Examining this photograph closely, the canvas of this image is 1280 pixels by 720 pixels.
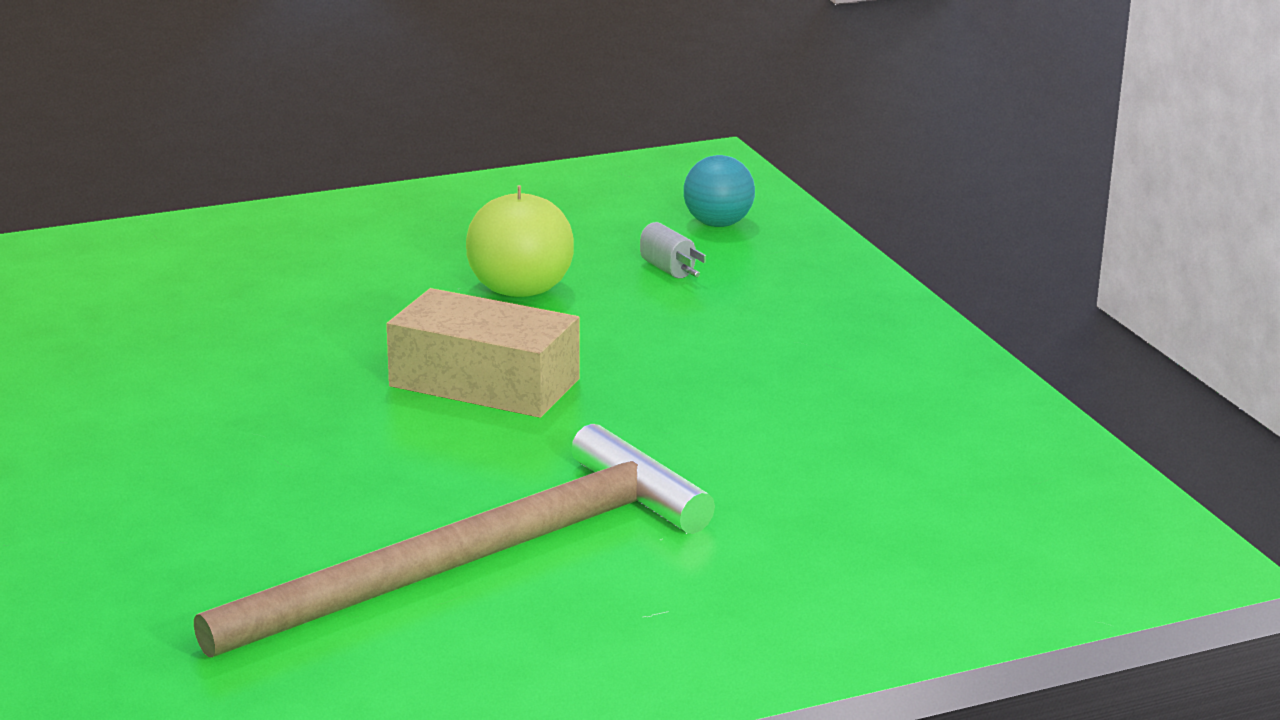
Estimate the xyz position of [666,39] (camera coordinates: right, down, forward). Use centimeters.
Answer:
(5.2, -62.8, 437.0)

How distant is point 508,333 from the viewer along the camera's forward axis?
1.474m

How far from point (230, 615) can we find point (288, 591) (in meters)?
0.037

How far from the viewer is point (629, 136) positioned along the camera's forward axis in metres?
3.877

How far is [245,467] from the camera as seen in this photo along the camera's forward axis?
1.406 m

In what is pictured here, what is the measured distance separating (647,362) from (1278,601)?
0.749 meters

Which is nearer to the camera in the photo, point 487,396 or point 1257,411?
point 487,396

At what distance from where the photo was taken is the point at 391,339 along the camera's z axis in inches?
58.74

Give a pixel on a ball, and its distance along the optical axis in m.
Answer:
(719, 191), 1.733 m

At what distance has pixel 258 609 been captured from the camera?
121.5cm

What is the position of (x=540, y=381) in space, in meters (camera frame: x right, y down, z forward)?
(-0.065, 0.014, 1.458)

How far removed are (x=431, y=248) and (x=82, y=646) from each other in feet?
1.890

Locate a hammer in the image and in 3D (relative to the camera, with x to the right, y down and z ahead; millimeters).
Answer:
[464, 542], at (-101, 105, 1287)

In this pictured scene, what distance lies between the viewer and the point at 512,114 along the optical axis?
13.028 ft

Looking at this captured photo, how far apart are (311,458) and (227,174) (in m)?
2.352

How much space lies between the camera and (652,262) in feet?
5.538

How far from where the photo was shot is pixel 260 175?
3.690 meters

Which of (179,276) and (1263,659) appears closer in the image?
(1263,659)

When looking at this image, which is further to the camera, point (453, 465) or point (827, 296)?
point (827, 296)
